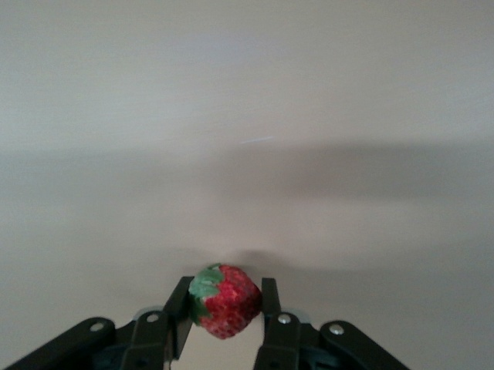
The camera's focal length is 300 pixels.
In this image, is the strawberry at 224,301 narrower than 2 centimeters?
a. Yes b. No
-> b
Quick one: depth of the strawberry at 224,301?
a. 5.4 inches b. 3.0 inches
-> a
